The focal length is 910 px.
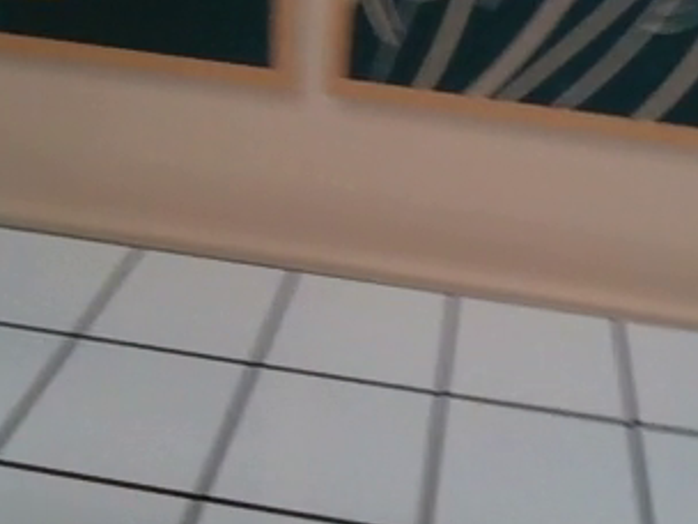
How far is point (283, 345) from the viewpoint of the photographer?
1.635ft

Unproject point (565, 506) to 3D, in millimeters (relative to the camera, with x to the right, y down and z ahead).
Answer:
(99, 112, 407)

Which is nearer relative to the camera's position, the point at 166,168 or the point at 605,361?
the point at 605,361

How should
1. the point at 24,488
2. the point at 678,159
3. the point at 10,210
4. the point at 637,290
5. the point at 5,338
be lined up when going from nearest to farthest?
1. the point at 24,488
2. the point at 5,338
3. the point at 678,159
4. the point at 637,290
5. the point at 10,210

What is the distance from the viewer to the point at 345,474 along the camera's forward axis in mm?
416

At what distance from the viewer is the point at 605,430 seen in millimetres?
454

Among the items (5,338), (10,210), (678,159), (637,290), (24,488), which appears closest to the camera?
(24,488)

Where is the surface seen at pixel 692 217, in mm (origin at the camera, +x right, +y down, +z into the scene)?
(207, -27, 543)

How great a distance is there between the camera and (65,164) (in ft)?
1.983

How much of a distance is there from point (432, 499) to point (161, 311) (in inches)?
7.88

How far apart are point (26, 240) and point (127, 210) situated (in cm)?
6.8

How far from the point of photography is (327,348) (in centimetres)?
50.1

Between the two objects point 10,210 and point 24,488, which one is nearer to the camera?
point 24,488

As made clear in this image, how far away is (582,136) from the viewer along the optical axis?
534 mm

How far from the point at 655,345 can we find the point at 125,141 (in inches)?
13.84

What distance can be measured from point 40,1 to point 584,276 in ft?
1.222

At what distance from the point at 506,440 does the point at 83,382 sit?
0.704ft

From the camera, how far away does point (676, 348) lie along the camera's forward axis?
0.522 meters

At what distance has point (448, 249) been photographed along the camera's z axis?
58.0 centimetres

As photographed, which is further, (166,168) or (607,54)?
(166,168)

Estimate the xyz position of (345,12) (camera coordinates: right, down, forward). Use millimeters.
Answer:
(-2, -141, 526)

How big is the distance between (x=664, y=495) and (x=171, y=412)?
240 mm

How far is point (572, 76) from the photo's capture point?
519mm
